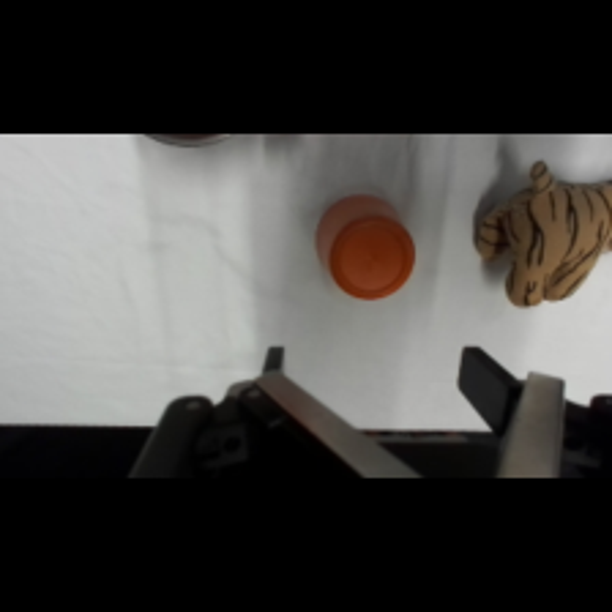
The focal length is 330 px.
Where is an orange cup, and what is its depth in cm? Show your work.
Position in the image: (364, 244)
Edge pixels: (329, 268), (400, 227)
Span in pixels = √((400 − 329)² + (268 − 227)²) = 82 px
True span ≈ 5.2 cm
Distance from the camera = focal length × true span ÷ span in pixels = 330 × 5.2 ÷ 82 = 20.9 cm
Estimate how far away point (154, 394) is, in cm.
36.4
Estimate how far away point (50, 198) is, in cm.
29.6
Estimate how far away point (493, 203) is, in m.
0.283
